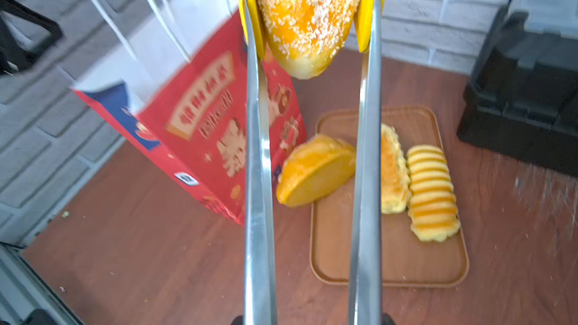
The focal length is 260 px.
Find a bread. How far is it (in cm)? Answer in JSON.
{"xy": [395, 177], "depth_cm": 39.3}
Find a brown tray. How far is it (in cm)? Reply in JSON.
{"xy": [418, 263], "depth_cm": 37.7}
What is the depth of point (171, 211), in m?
0.481
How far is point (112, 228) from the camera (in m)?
0.483
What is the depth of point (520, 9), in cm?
32.5
